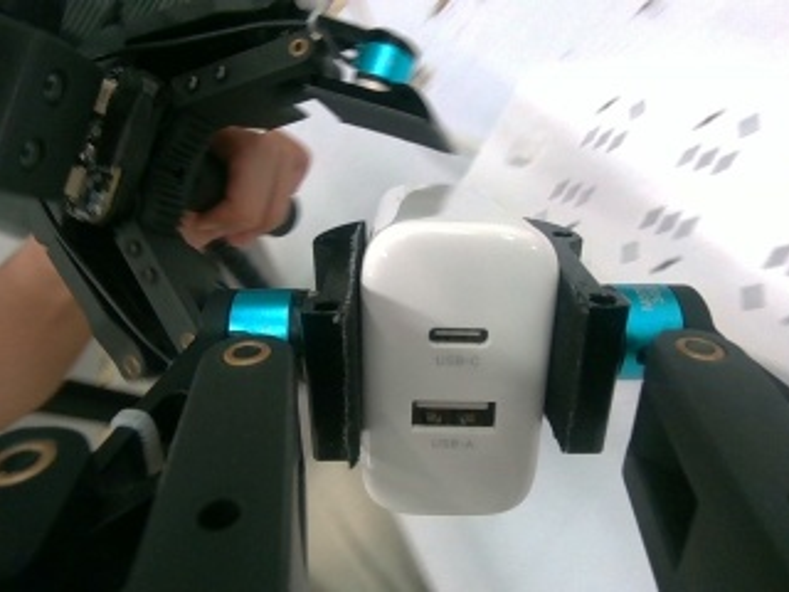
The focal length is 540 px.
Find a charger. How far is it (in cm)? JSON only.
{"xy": [459, 282], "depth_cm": 8.7}
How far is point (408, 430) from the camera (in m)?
0.10
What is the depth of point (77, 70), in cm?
15.3
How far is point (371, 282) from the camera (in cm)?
8.8
